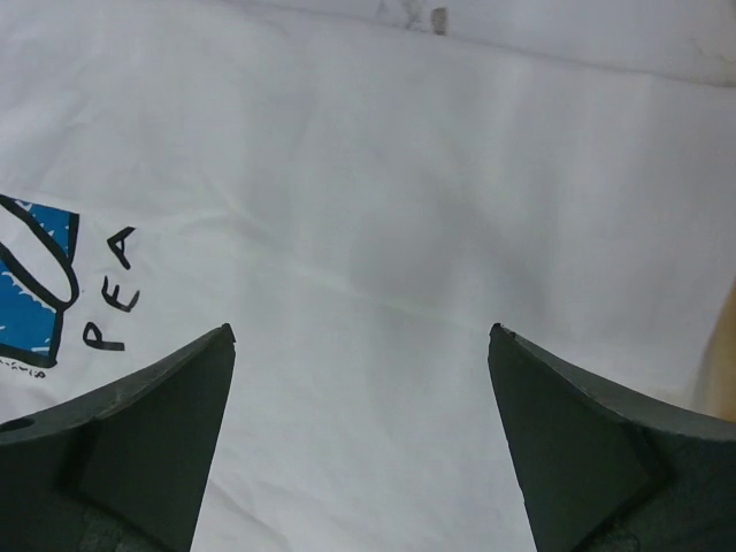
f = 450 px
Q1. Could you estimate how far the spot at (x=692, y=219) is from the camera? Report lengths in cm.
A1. 19.3 cm

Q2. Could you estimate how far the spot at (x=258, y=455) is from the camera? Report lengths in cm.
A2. 24.7 cm

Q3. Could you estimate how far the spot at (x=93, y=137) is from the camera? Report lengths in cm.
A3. 24.0 cm

